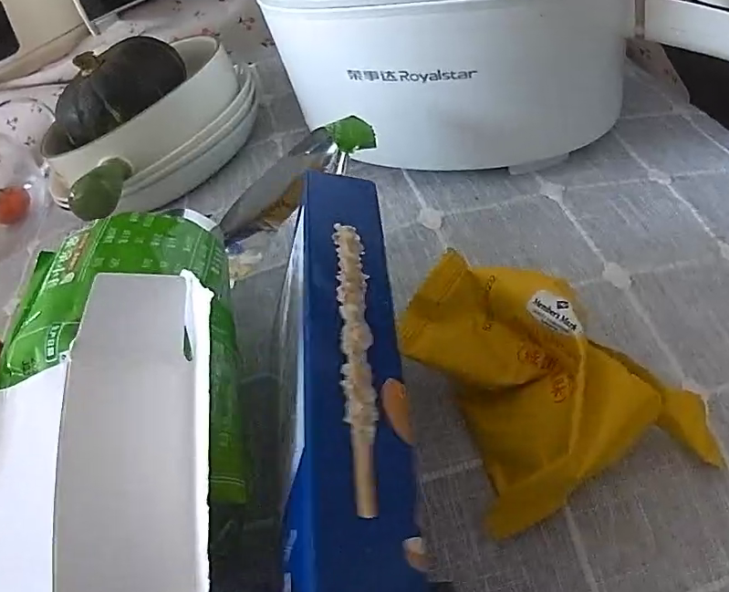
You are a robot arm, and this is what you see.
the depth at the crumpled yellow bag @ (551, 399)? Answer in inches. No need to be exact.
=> 7
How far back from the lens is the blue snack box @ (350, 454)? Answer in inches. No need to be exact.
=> 5
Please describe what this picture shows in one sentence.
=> The picture shows a table with a grey patterned cloth, on which there are a blue box, an opened white carton, green and yellow packages, a dark green squash in a pale dish, and a white Royalstar appliance.
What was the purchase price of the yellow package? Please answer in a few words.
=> Cannot be determined from the photo.
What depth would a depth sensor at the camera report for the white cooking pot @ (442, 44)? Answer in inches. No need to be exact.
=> 10
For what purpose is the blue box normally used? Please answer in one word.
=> Packaging
